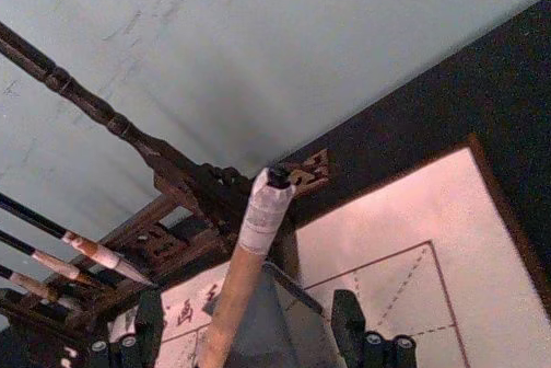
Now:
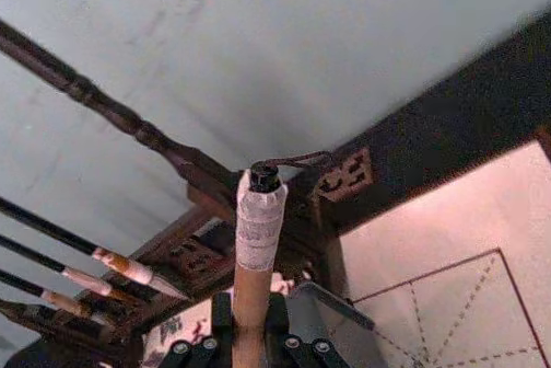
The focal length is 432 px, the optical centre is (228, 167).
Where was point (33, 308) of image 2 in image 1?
[1, 291]
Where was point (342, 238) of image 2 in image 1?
[298, 231]
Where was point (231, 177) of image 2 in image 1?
[194, 169]
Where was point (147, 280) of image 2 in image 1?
[113, 265]
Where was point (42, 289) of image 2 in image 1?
[10, 272]
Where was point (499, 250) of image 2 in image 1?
[429, 242]
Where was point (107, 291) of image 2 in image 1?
[75, 275]
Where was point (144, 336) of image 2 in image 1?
[110, 322]
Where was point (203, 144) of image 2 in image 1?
[171, 136]
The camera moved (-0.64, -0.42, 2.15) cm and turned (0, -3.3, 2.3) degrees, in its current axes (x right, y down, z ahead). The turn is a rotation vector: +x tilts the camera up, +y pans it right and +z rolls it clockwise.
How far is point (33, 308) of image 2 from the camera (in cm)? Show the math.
Match in image 1: (1, 291)
Lens distortion: small
Corrected for the turn = (1, 291) rotated by (0, 3.3, -2.3) degrees = (37, 296)
Parallax in y = 296 − 308 = -12 px
Pixels from centre = 296 − 167 = 129 px
Depth = (focal length × move down − pixels from centre × move ahead) ÷ parallax = (432 × (-0.42) − 129 × 2.15) ÷ (-12) = (-181.44 − 277.35) ÷ (-12) = -458.79 ÷ (-12) = 38.2 cm
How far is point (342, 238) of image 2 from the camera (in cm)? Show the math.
Match in image 1: (298, 231)
Lens distortion: small
Corrected for the turn = (298, 231) rotated by (0, 3.3, -2.3) degrees = (326, 228)
Parallax in x = 326 − 342 = -16 px
Pixels from centre = 326 − 228 = 98 px
Depth = (focal length × move right − pixels from centre × move ahead) ÷ parallax = (432 × (-0.64) − 98 × 2.15) ÷ (-16) = (-276.48 − 210.7) ÷ (-16) = -487.18 ÷ (-16) = 30.4 cm
